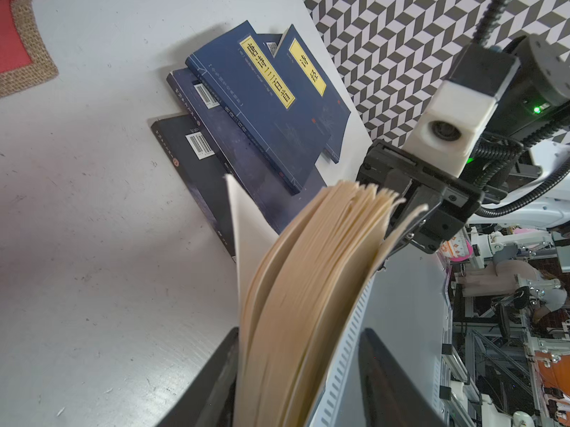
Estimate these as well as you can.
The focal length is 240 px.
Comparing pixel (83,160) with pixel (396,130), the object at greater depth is pixel (396,130).
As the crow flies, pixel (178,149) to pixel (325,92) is 33 centimeters.
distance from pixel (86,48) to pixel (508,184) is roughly 47 centimeters
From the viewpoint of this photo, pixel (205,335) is 25 centimeters away.
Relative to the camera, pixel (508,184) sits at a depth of 27 centimeters.
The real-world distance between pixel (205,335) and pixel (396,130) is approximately 66 centimeters.
